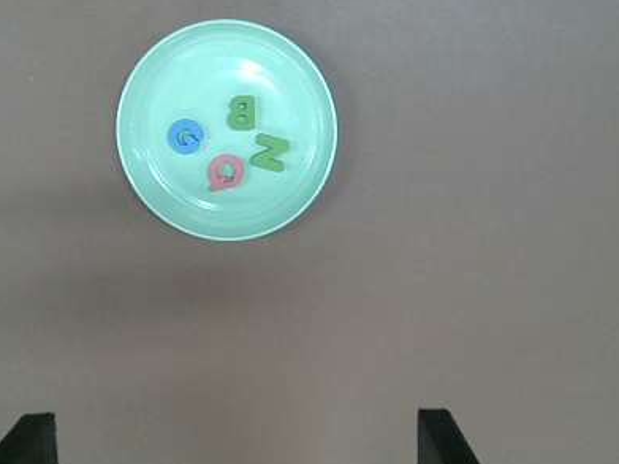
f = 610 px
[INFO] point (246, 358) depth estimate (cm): 62
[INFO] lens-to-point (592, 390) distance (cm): 64
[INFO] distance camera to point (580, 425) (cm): 65
